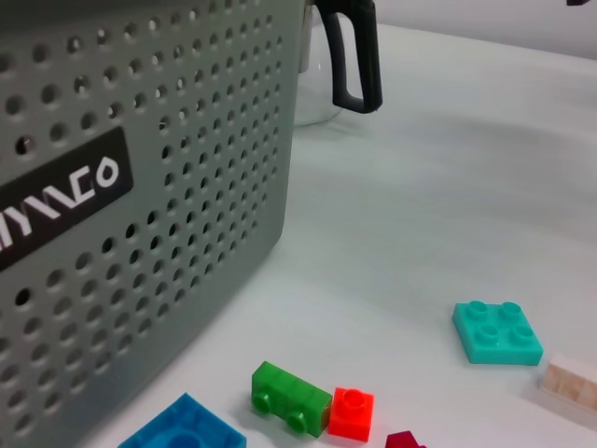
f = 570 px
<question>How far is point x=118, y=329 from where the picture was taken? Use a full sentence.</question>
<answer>The camera sees point x=118, y=329 at a depth of 19.6 centimetres.</answer>
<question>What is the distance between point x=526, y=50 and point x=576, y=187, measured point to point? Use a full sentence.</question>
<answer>Going straight from point x=526, y=50 to point x=576, y=187 covers 37.9 centimetres.</answer>
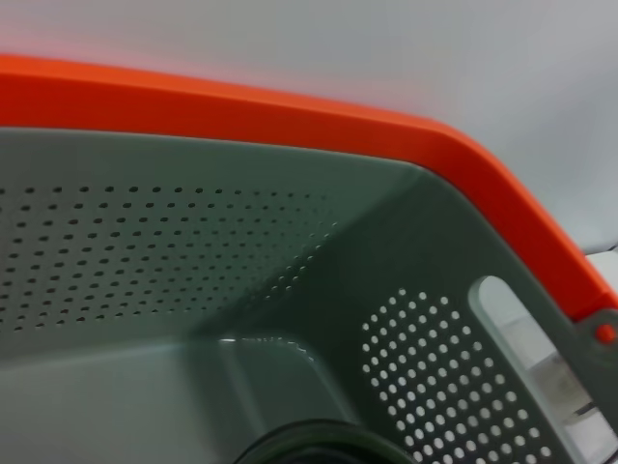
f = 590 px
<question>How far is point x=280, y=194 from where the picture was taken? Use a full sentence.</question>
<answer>The camera sees point x=280, y=194 at a depth of 29.3 centimetres.</answer>
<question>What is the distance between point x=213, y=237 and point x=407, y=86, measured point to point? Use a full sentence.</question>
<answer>Going straight from point x=213, y=237 to point x=407, y=86 covers 12.4 centimetres.</answer>
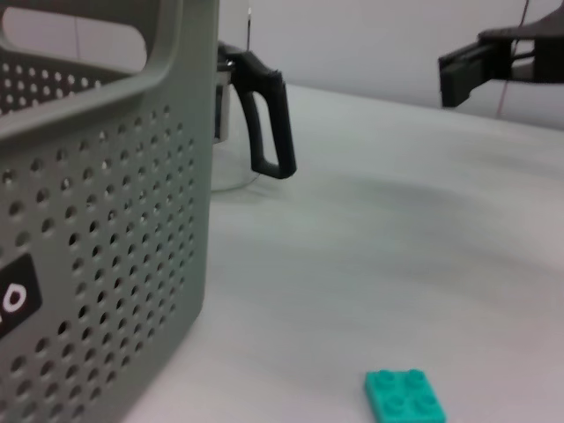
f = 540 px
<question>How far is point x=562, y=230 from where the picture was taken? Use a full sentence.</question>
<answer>The camera sees point x=562, y=230 at a depth of 46.3 centimetres.</answer>
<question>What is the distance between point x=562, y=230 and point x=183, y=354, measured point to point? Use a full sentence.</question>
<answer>Going straight from point x=562, y=230 to point x=183, y=354 covers 34.5 centimetres.</answer>
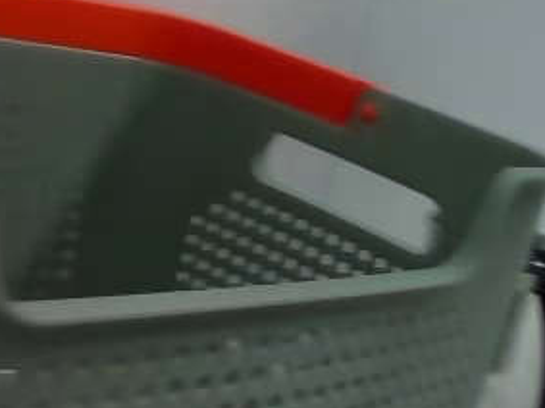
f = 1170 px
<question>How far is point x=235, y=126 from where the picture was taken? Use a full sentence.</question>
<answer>The camera sees point x=235, y=126 at a depth of 58.3 centimetres.</answer>
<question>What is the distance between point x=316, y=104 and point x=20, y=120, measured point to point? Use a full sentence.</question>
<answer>Going straight from point x=316, y=104 to point x=20, y=120 covers 13.7 centimetres.</answer>
